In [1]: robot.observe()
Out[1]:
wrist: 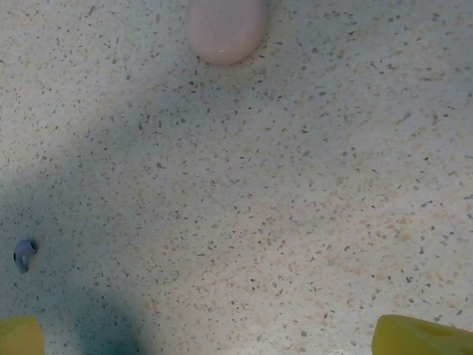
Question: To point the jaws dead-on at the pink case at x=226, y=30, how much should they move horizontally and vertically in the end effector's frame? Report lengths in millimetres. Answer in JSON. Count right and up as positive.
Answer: {"right_mm": 12, "up_mm": 79}

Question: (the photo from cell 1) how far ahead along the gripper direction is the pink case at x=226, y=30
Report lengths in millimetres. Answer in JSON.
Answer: {"result_mm": 143}

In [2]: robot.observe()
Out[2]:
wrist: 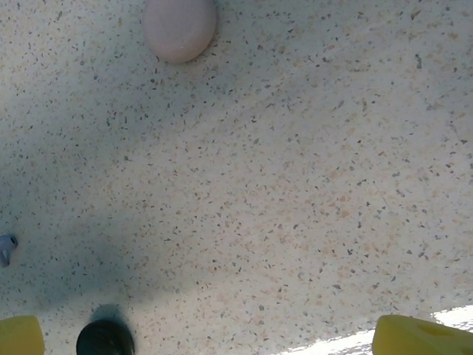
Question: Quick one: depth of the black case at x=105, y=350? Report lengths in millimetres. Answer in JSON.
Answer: {"result_mm": 253}

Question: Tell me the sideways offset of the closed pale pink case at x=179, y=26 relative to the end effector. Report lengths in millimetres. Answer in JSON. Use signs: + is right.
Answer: {"right_mm": -16}

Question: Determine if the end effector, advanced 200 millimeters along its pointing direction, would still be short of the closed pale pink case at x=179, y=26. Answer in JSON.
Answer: {"result": false}

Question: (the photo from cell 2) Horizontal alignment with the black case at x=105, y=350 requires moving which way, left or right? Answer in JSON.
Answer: {"result": "left"}

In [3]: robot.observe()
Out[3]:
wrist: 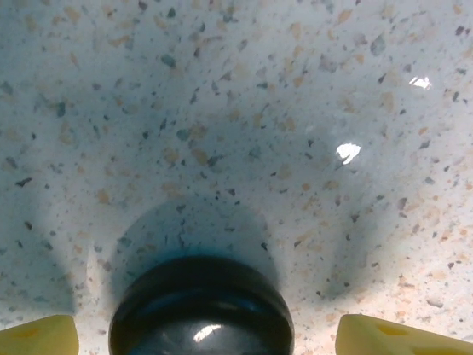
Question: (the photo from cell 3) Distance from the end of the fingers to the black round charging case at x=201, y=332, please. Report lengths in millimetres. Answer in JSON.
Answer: {"result_mm": 12}

